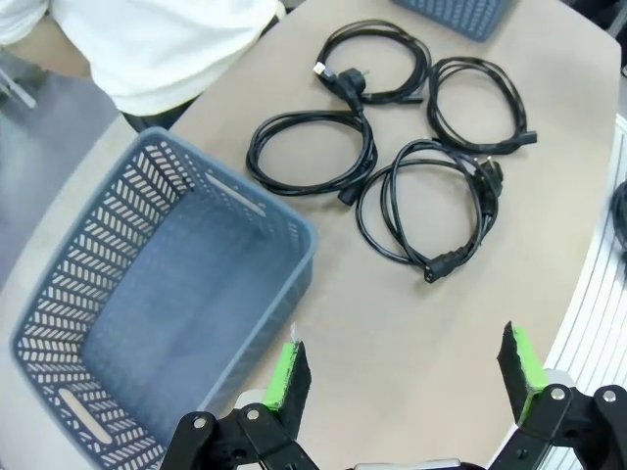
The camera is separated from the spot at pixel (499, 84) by 46 centimeters.
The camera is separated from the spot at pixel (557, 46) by 50 centimeters.
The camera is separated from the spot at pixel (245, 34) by 49 centimeters.
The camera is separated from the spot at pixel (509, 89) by 47 centimeters.
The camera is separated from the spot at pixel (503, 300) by 38 centimeters.
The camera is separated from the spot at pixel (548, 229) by 40 centimeters.
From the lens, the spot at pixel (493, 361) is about 36 centimeters away.
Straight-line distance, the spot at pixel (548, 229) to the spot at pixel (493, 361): 19 centimeters.
